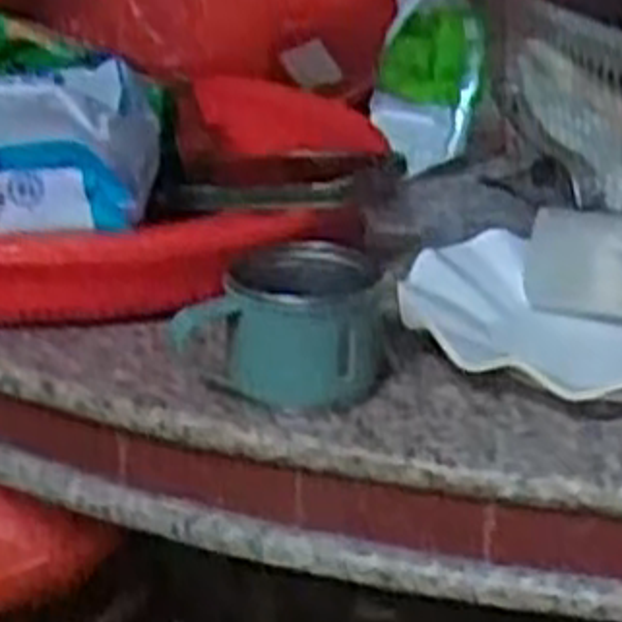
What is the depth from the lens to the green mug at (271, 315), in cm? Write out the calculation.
Opposite edges: (168, 327), (385, 327)
Real span across the view ≈ 9.0 cm
Span in the image = 385 - 168 = 217 px
Focal length ≈ 1380 px
Depth = focal length · real span / span in the image = 1380 · 9.0 / 217 = 57.2 cm
